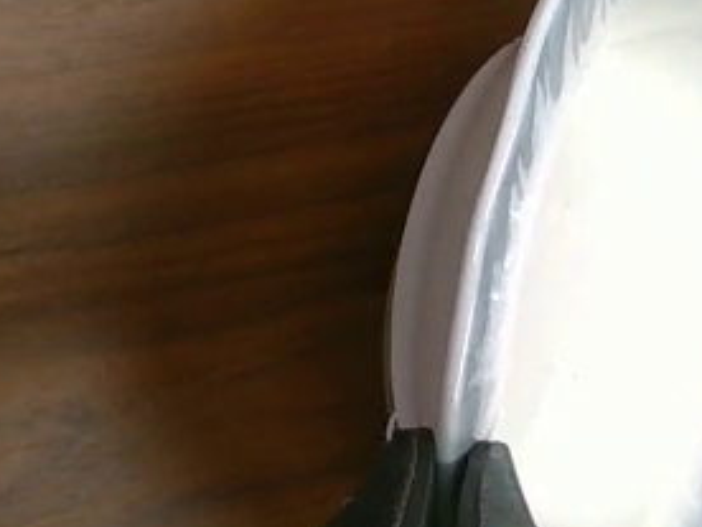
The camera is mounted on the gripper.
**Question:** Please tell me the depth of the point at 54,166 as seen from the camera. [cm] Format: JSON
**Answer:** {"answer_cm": 21.4}

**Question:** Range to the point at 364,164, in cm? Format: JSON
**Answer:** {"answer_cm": 24.7}

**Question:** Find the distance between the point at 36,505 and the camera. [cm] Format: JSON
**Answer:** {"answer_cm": 22.0}

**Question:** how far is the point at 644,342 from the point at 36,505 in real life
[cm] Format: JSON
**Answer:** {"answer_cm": 14.6}

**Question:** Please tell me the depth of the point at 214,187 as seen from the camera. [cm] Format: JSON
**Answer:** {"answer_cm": 23.0}

